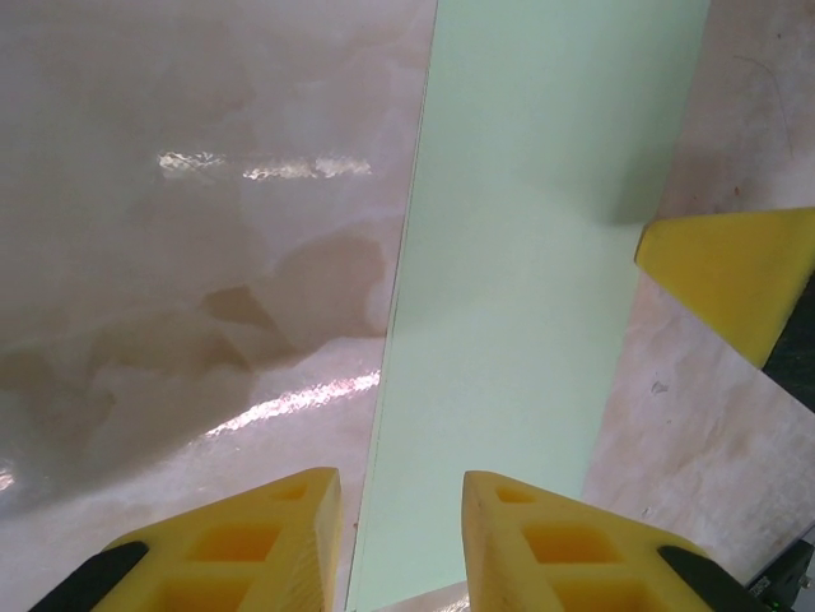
### Gripper pointing at the green paper at [555, 98] with under 44 millimetres of offset from its axis?
No.

### What forward distance along the gripper's pointing direction separates the fingertips from the green paper at [555, 98], in millimetres?
70 millimetres.

